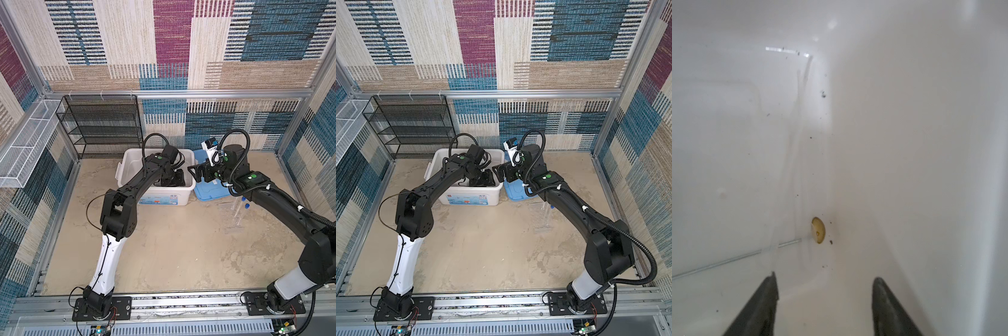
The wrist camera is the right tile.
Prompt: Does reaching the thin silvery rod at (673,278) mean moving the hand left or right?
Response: left

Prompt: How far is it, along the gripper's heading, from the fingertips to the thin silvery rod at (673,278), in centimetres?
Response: about 3.2 cm

